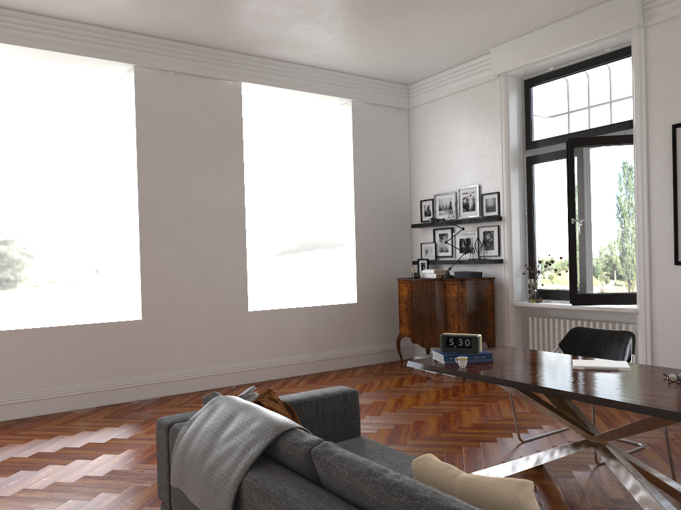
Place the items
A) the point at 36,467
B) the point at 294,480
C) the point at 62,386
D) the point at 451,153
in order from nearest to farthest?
the point at 294,480 → the point at 36,467 → the point at 62,386 → the point at 451,153

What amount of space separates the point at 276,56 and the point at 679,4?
14.2 ft

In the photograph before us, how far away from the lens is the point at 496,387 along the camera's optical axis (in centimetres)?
658

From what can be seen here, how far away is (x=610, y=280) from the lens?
20.1 ft

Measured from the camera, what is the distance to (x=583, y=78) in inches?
260

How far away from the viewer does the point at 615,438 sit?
3.33 meters

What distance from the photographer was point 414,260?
8619 mm

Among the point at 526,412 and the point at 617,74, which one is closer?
the point at 526,412

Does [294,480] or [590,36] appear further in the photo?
[590,36]

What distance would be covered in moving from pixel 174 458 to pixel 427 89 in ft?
22.0

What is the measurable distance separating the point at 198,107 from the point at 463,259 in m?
3.76

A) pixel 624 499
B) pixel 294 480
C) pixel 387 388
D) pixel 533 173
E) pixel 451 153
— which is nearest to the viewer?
pixel 294 480

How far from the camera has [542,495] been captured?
360cm

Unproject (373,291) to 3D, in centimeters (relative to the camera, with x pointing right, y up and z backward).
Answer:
(46, -33, -826)

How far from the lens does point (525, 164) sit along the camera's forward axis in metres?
7.27

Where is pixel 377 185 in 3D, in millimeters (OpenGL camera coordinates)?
(520, 1161, -8309)

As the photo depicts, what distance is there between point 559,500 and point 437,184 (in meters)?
5.30

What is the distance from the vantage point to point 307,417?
351 cm

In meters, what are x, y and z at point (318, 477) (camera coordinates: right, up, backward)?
(-0.09, -0.80, -2.26)

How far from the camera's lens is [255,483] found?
88.0 inches

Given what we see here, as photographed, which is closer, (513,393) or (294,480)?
(294,480)

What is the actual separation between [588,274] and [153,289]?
4.68m

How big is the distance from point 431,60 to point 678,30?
9.50ft
